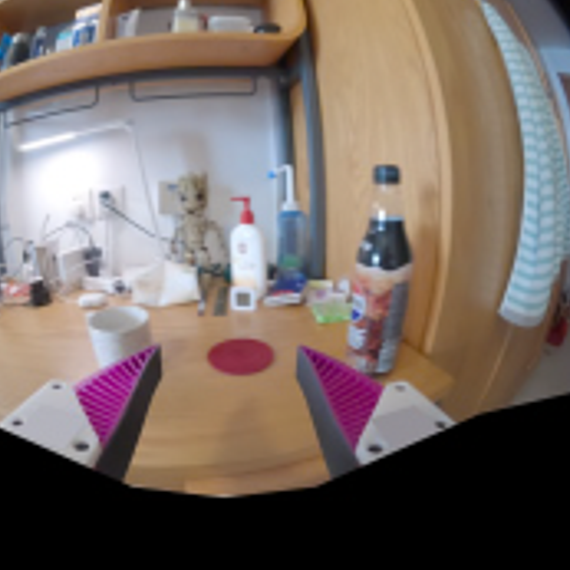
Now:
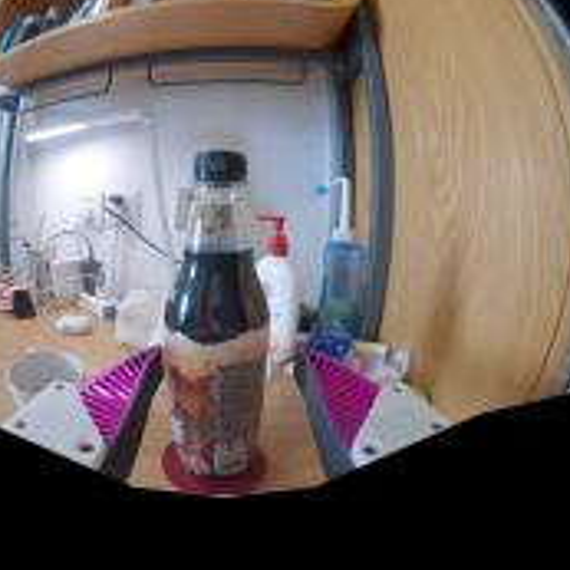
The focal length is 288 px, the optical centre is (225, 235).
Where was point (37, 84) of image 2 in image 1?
[25, 98]
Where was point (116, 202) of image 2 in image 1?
[105, 197]
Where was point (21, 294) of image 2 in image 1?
[38, 285]
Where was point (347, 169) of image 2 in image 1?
[288, 156]
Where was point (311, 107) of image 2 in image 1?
[259, 110]
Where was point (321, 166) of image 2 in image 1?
[267, 154]
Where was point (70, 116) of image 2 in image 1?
[59, 127]
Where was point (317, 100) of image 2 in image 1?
[264, 104]
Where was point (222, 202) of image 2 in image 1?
moved
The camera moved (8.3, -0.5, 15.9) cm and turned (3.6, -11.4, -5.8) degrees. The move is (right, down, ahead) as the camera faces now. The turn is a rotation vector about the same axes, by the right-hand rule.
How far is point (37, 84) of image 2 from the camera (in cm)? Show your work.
In image 1: (25, 98)
Lens distortion: too large to triangulate
Depth ≈ 49.3 cm
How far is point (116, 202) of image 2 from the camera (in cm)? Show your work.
In image 1: (105, 197)
Lens distortion: too large to triangulate
Depth ≈ 62.0 cm
